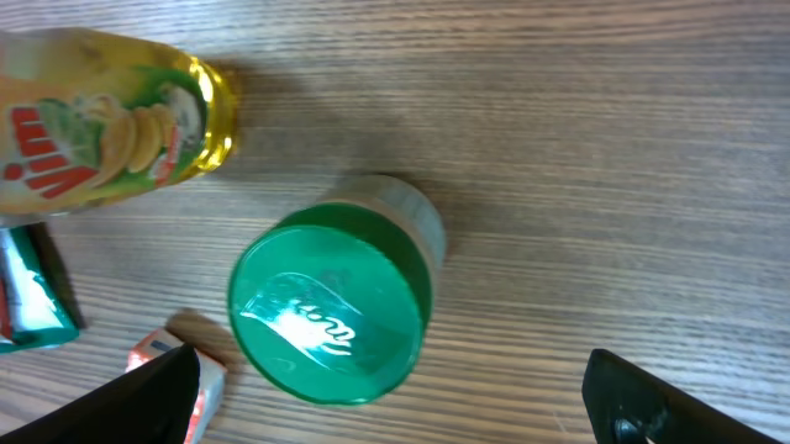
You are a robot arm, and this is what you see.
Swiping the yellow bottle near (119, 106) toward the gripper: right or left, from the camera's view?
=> right
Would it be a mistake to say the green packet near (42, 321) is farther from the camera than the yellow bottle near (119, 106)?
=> no
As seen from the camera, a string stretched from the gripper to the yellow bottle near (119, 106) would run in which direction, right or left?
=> left
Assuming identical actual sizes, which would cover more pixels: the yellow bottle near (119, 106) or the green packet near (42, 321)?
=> the yellow bottle
